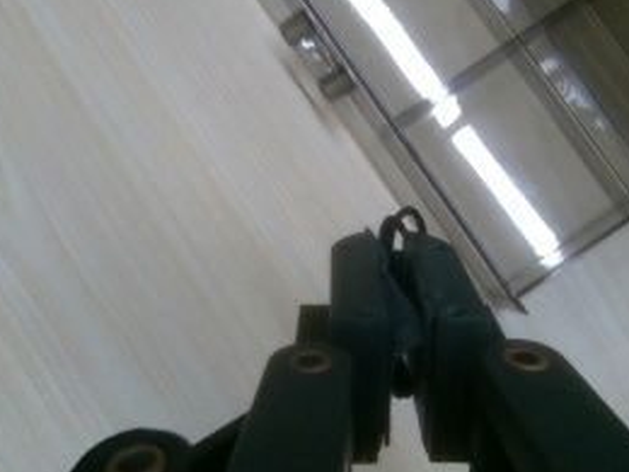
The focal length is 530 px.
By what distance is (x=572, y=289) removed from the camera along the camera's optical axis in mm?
197

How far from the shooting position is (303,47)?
0.680 ft

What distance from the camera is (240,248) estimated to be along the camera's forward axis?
204mm

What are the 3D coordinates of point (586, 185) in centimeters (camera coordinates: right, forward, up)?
(10.5, 19.8, 2.0)

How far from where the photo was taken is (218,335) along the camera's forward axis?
20.2 centimetres

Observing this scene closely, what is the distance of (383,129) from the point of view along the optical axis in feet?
0.67

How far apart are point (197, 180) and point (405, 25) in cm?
10.2

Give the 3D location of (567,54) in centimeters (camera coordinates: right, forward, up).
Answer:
(9.9, 20.1, 7.1)

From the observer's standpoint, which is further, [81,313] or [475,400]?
[81,313]

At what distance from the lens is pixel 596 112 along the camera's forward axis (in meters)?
0.20

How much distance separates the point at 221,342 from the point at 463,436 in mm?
137

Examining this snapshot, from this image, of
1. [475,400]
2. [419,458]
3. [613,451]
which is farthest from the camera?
[419,458]

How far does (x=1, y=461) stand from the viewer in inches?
7.96

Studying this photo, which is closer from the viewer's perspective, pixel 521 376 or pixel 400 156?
pixel 521 376

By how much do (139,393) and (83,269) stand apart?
52 mm

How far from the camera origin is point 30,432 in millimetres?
203

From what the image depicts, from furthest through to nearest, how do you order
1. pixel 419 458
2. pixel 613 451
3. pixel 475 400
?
pixel 419 458 → pixel 475 400 → pixel 613 451

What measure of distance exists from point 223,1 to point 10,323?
15.1cm

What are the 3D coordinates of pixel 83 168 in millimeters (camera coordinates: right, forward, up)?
(-90, 210, 27)

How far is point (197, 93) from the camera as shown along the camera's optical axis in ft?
0.69

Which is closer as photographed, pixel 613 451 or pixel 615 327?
pixel 613 451

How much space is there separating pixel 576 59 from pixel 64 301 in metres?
0.22

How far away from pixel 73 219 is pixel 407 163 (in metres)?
0.13
